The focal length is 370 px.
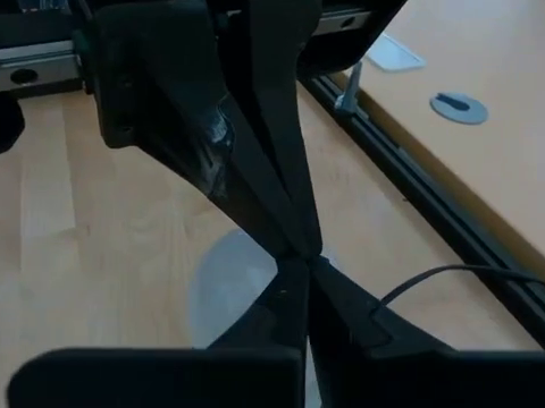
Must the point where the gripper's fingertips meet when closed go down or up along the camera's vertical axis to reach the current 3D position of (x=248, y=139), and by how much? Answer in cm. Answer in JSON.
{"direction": "up", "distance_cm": 3.7}

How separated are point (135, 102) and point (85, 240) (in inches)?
8.89

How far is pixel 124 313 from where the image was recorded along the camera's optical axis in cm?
26.0

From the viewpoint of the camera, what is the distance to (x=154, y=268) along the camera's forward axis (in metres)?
0.287

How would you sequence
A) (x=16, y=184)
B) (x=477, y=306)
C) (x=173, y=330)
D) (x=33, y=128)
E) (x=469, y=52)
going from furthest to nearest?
1. (x=469, y=52)
2. (x=33, y=128)
3. (x=16, y=184)
4. (x=477, y=306)
5. (x=173, y=330)

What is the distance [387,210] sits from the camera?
1.146 feet

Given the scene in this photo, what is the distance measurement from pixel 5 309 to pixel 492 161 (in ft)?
1.564

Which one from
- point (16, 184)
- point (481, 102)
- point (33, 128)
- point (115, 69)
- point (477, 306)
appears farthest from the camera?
point (481, 102)

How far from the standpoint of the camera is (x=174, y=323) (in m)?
0.259

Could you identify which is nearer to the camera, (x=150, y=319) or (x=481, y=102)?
(x=150, y=319)

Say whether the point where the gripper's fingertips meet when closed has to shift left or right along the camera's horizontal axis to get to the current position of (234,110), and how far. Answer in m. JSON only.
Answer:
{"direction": "left", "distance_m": 0.020}

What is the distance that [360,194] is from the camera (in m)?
0.362

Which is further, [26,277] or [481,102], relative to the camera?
[481,102]

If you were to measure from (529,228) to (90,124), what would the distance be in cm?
45.8

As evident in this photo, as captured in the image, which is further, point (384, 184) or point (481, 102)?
point (481, 102)

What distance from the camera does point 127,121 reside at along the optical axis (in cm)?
11.9

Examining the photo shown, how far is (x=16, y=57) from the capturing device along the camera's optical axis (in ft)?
0.311

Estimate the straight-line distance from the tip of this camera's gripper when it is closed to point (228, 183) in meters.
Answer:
0.033

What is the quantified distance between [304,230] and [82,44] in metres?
0.078

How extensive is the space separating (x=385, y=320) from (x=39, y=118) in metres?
0.447

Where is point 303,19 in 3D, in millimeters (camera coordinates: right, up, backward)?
(10, 56, -113)

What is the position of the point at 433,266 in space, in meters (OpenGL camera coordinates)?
(0.135, -0.053, -0.310)

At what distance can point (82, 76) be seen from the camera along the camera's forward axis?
0.106 metres

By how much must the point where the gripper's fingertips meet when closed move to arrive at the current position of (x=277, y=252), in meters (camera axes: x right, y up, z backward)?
(-0.008, 0.004, 0.000)

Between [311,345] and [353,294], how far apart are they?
0.069 feet

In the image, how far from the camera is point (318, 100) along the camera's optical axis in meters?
0.464

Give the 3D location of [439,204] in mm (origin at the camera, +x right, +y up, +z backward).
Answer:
(154, -1, -339)
